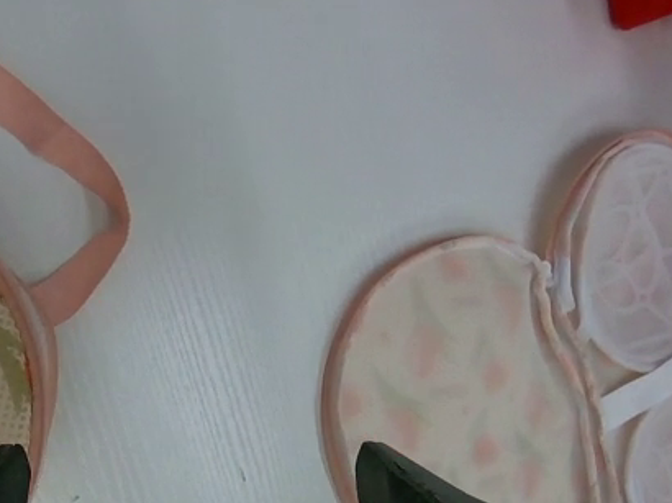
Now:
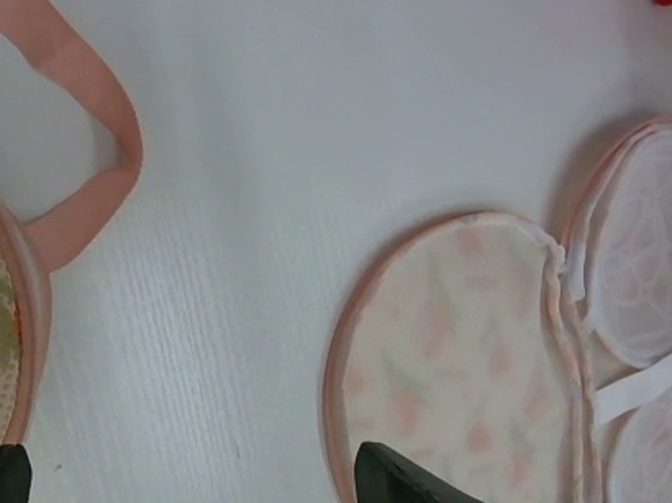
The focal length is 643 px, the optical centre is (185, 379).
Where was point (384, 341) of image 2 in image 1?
[376, 364]
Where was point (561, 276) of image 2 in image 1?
[549, 289]
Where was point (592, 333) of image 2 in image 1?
[588, 342]
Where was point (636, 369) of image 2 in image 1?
[640, 373]
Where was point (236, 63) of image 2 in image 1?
[212, 128]
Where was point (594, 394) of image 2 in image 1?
[599, 400]
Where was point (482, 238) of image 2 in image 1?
[464, 261]
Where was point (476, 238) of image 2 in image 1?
[458, 261]
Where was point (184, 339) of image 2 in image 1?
[183, 376]
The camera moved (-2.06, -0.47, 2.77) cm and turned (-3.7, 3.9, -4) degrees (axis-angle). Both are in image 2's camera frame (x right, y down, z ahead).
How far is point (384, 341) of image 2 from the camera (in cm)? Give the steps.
Match in image 1: (376, 364)
Lens distortion: small
Without the rotation = (376, 364) rotated by (3.7, -3.9, 4) degrees = (332, 335)
Shift in x = 332 - 384 = -52 px
Pixels from centre = 332 - 185 = 147 px
Depth = (focal length * move right - pixels from centre * move ahead) / shift = (643 * (-2.06) - 147 * 2.77) / (-52) = (-1324.58 - 407.19) / (-52) = -1731.77 / (-52) = 33.3 cm
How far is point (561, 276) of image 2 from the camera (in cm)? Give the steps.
Match in image 1: (549, 289)
Lens distortion: small
Without the rotation = (549, 289) rotated by (3.7, -3.9, 4) degrees = (503, 274)
Shift in x = 503 - 561 = -58 px
Pixels from centre = 503 - 185 = 318 px
Depth = (focal length * move right - pixels from centre * move ahead) / shift = (643 * (-2.06) - 318 * 2.77) / (-58) = (-1324.58 - 880.86) / (-58) = -2205.44 / (-58) = 38.0 cm
